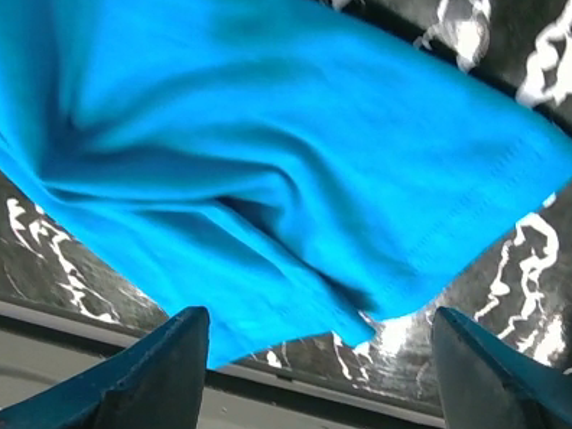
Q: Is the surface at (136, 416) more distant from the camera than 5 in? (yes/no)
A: No.
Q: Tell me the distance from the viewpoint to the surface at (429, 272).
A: 22.2 cm.
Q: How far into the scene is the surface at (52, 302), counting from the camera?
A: 33.6 cm.
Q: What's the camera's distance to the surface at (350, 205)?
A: 21.4 cm.
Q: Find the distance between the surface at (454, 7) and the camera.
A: 16.2 cm.
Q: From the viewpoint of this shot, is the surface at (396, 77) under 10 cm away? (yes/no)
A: No.
